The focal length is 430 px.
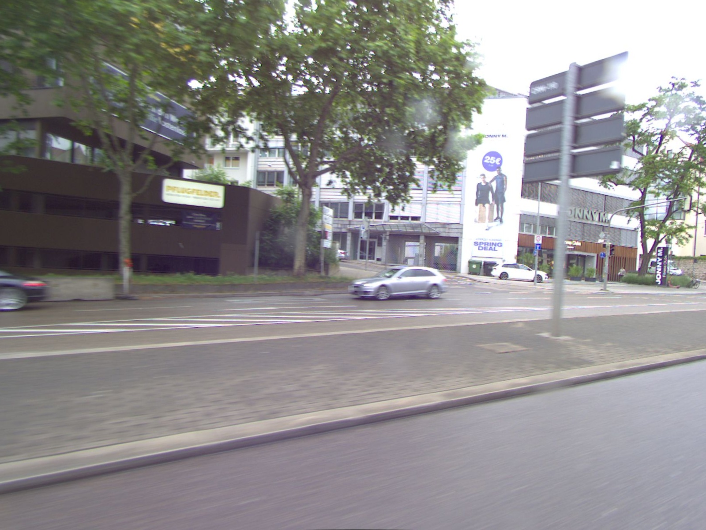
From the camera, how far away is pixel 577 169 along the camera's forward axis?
8.45m

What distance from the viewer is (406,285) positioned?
63.2 feet

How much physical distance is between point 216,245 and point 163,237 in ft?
9.34

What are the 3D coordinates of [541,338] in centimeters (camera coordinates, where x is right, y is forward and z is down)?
(349, 797, 131)

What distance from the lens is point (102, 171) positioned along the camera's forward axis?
23.0m

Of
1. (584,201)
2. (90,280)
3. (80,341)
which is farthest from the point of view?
(584,201)

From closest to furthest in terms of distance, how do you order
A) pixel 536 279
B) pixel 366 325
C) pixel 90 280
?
pixel 366 325
pixel 90 280
pixel 536 279

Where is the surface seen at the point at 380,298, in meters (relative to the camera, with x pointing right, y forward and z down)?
(1.15, 17.81, 1.34)

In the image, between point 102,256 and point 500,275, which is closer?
point 102,256

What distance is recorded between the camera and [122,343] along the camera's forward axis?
705cm

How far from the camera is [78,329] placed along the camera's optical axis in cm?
848

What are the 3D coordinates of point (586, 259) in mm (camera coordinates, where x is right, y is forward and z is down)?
(24590, 45240, -574)

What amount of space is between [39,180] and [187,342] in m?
20.8

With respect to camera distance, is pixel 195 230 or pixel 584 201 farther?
pixel 584 201

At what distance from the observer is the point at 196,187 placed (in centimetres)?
2483

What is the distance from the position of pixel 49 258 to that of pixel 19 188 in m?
7.58

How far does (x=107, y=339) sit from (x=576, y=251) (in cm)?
4665

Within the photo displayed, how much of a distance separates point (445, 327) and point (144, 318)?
700 cm

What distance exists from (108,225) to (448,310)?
1890cm

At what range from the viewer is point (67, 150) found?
1016 inches

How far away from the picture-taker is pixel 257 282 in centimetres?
1994

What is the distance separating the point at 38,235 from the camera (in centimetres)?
2182
